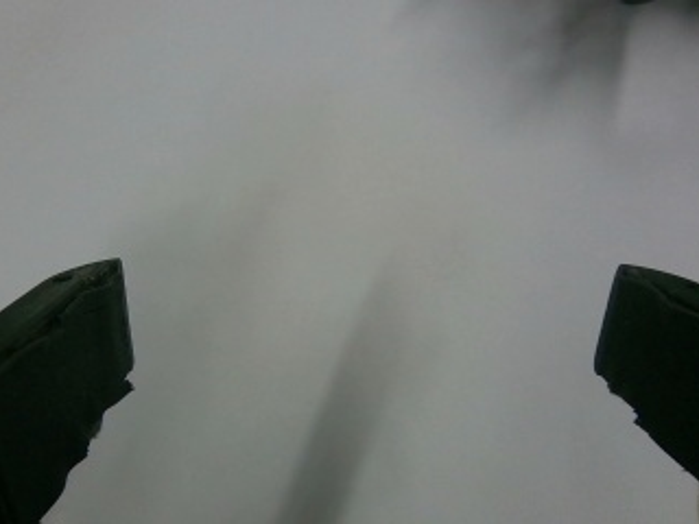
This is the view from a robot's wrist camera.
> Is pixel [427, 97] set back farther from the camera than pixel [654, 501]?
(A) No
(B) Yes
(B)
> Camera distance of pixel [108, 376]?
(A) 40 millimeters
(B) 78 millimeters
(C) 20 millimeters
(B)
> Estimate depth: pixel [77, 173].
(A) 209 millimeters
(B) 96 millimeters
(A)
> What is the true 3D distance from pixel [108, 376] to pixel [322, 394]?
(A) 75 millimeters
(B) 116 millimeters
(C) 49 millimeters
(B)
> Would you say pixel [566, 180] lies more than 500 millimeters from where the camera is?
(A) Yes
(B) No
(B)
